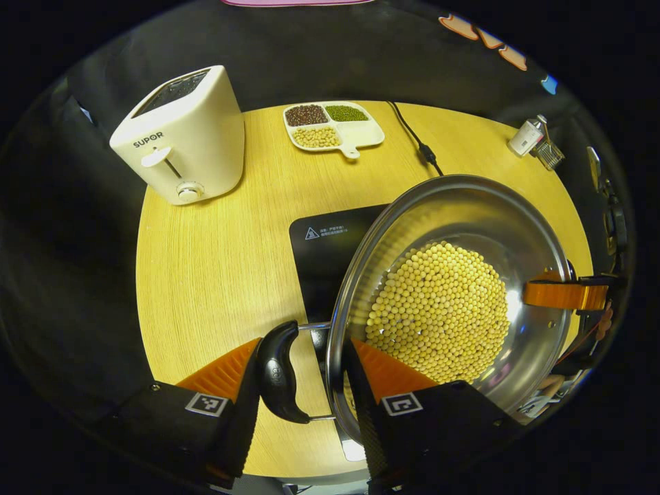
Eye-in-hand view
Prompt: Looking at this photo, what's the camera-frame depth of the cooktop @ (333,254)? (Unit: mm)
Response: 247

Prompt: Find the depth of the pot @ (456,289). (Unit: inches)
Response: 8.0

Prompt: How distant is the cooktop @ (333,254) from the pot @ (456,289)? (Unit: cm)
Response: 14.6

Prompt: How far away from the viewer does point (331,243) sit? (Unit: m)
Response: 0.251

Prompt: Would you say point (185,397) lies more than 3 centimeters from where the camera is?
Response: yes

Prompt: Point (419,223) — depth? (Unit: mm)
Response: 183

